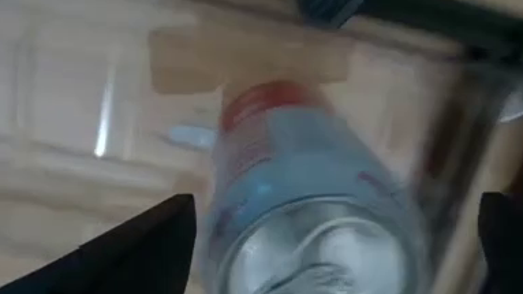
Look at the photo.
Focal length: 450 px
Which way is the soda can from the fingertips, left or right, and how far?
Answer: 0.1 inches left
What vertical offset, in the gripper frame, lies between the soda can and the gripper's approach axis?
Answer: 0.7 inches down
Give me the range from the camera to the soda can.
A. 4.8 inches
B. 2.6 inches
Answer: A. 4.8 inches
